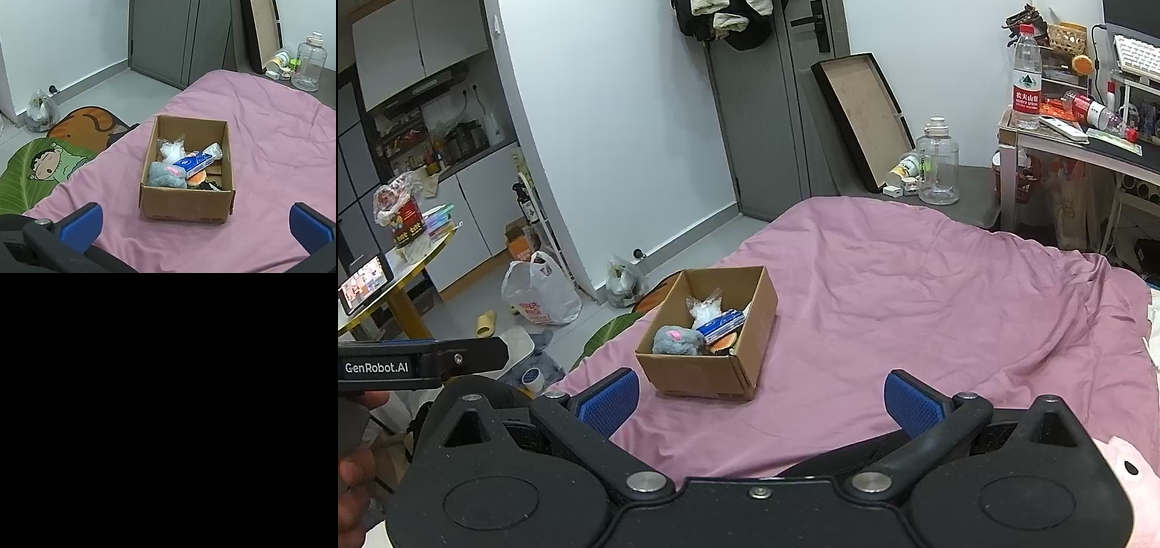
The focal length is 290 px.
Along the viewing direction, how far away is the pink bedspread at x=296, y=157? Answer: 2.1 ft
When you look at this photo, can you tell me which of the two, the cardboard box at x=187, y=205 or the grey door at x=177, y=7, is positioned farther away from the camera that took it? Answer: the grey door
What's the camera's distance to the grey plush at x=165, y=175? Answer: 1.5 ft
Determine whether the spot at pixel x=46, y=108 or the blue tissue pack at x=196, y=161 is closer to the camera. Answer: the blue tissue pack at x=196, y=161
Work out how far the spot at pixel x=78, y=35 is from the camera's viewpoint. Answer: 4.9 ft
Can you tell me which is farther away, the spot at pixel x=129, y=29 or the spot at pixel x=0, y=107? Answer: the spot at pixel x=129, y=29
